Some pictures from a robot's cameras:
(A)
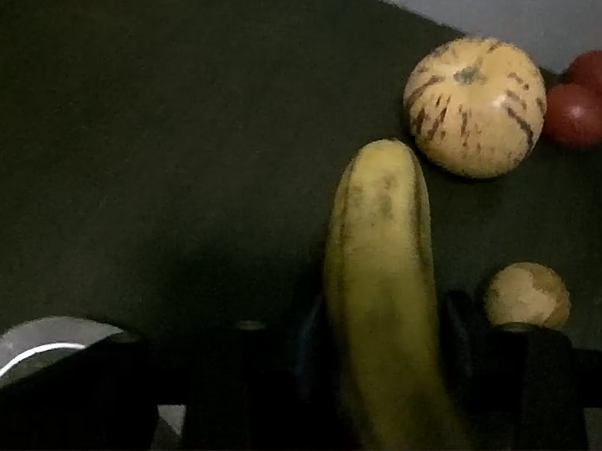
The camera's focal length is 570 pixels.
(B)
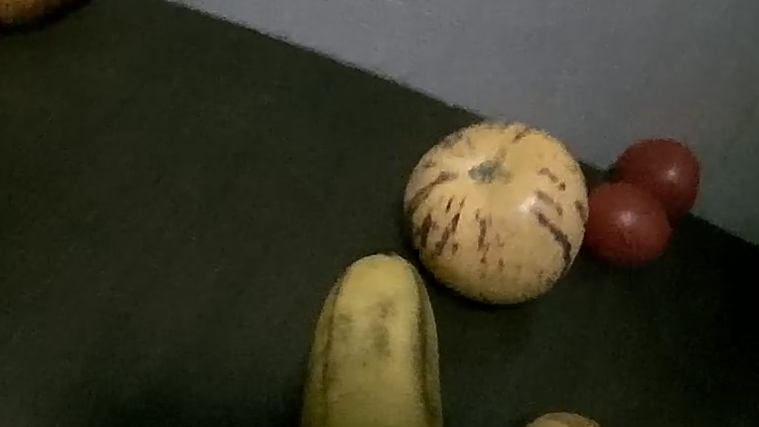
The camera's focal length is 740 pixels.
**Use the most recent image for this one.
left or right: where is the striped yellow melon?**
right

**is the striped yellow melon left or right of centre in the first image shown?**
right

